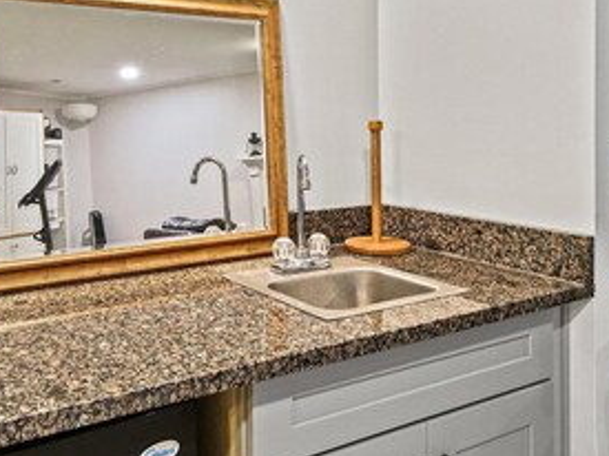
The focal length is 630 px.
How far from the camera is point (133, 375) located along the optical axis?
3.13ft

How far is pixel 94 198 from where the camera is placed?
1466 millimetres

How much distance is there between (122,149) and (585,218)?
3.65 ft

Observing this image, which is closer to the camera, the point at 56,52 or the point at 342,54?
the point at 56,52

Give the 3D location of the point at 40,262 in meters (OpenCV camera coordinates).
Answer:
(-0.60, 0.08, 1.38)

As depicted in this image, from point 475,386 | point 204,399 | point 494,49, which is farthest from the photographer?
point 494,49

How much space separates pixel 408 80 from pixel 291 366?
1.17 meters

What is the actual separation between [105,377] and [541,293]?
3.28 ft

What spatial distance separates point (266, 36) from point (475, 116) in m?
0.62

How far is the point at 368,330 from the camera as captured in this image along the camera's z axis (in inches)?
47.9

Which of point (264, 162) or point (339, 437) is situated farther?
point (264, 162)

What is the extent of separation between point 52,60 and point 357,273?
0.95 m

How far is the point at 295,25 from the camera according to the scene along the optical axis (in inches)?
72.3

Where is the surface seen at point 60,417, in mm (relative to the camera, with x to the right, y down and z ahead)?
(-328, 248, 840)

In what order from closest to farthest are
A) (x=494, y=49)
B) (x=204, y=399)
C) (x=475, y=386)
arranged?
(x=204, y=399) < (x=475, y=386) < (x=494, y=49)

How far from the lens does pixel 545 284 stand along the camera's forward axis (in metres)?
1.61

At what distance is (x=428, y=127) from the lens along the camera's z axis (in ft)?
6.33

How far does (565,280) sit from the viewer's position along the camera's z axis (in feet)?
5.34

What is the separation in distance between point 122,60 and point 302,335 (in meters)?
0.83

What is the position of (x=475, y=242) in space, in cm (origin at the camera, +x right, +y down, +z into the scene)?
(45, 3, 184)

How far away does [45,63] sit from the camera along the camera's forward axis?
137 centimetres

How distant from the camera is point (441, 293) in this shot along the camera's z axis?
4.92 ft

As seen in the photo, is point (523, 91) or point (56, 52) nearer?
point (56, 52)
